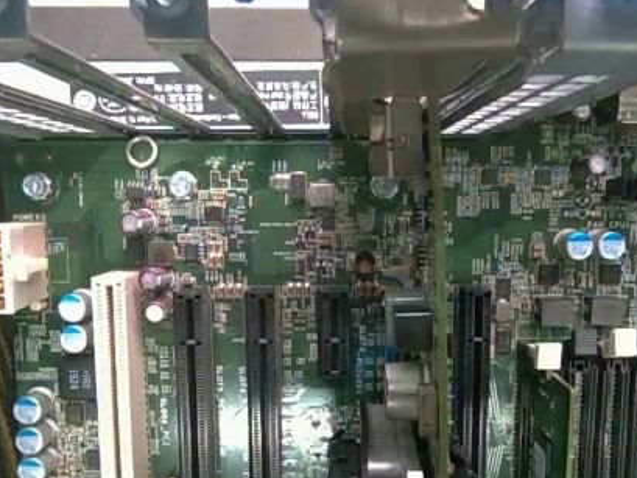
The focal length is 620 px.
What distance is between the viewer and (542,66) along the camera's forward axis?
78mm

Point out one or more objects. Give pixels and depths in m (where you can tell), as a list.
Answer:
- gpu [435, 354]
- motherboard [281, 245]: 0.181 m

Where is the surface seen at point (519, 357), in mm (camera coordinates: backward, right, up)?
(-180, 61, -36)

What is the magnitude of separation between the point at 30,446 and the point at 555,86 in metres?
0.170

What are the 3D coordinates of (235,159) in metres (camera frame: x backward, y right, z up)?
(-0.180, -0.024, 0.023)

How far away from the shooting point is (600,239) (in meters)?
0.172

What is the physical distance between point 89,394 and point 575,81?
15.6cm

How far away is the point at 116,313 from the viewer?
17.2 centimetres

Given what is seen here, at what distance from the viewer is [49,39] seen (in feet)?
0.254

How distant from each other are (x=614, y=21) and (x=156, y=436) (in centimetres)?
16.5

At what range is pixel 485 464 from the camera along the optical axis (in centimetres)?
17.9

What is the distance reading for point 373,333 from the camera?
18.2 centimetres

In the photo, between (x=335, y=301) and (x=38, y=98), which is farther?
(x=335, y=301)

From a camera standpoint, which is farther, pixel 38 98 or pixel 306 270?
pixel 306 270

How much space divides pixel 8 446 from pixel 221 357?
0.225 feet

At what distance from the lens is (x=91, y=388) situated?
18.1cm

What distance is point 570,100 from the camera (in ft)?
0.358

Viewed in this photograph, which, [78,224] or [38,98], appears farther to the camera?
[78,224]
